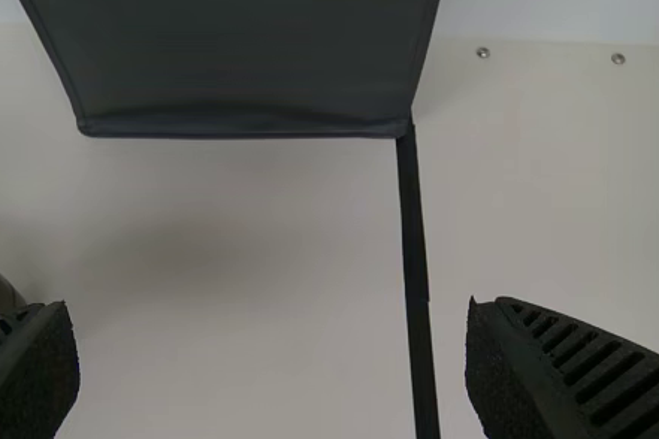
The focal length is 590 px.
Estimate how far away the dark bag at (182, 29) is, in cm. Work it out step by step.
Physical size ≈ 28.9 cm
Edges: (36, 29), (431, 29)
Apparent size = 431 − 36 = 395 px
Depth = focal length × physical size / apparent size = 590 × 28.9 / 395 = 43.2 cm
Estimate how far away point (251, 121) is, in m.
0.514
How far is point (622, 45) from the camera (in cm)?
60.3
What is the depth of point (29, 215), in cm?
48.9
